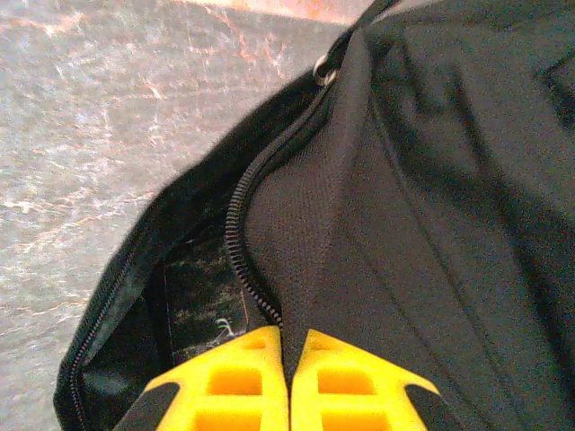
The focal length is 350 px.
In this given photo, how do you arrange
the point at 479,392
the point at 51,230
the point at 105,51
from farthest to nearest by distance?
the point at 105,51 → the point at 51,230 → the point at 479,392

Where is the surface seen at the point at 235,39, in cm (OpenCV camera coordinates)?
(-5.1, -16.0, 32.2)

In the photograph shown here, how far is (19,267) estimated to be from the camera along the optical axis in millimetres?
259

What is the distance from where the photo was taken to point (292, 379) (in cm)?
6.6

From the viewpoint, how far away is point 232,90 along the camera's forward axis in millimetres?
307

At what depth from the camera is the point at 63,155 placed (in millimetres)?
283

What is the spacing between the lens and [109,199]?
0.276 m

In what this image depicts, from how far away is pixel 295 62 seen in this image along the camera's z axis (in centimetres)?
31.9

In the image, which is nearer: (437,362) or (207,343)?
(437,362)

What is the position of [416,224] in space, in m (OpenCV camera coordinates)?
(0.080, 0.007, 0.224)

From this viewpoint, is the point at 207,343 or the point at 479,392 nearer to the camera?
the point at 479,392

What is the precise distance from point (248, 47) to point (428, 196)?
21.2 cm

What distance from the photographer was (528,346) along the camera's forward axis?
20.1 cm

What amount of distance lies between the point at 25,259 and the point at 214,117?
0.182 meters

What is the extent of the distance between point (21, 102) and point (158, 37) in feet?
0.422

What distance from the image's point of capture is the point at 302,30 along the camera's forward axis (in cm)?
32.8

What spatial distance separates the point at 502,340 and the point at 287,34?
0.981 feet
